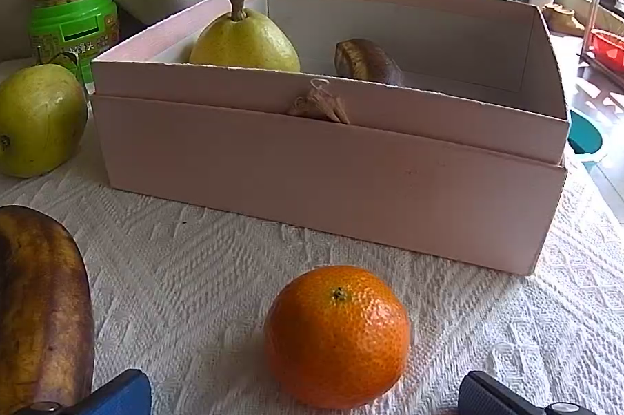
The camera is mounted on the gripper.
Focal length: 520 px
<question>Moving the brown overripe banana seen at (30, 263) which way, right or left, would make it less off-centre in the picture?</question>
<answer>Right</answer>
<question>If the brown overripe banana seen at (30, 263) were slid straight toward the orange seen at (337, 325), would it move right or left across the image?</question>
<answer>Right</answer>
